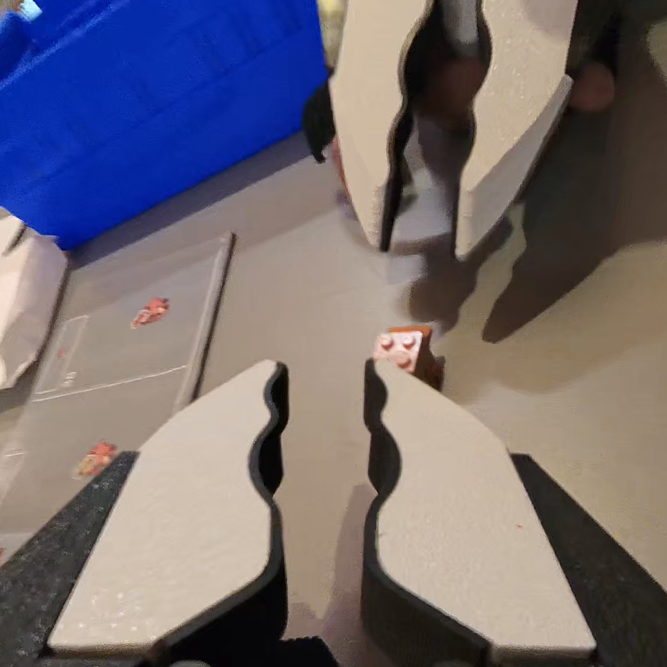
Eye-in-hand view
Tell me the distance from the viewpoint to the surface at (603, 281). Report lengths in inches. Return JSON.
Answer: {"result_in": 7}
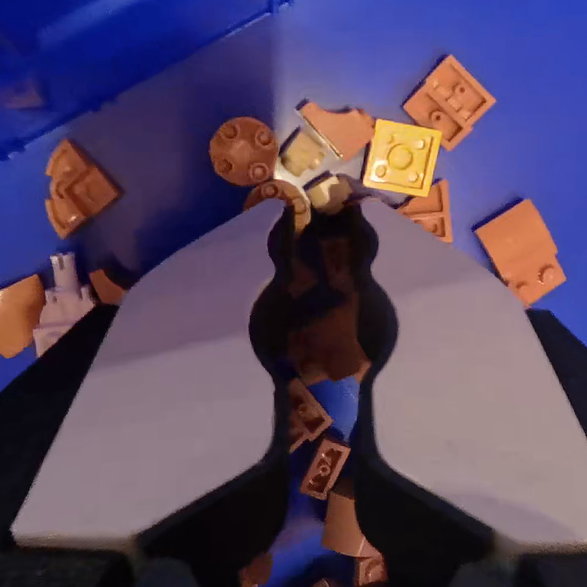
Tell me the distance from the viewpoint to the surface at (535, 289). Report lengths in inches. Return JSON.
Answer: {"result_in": 6}
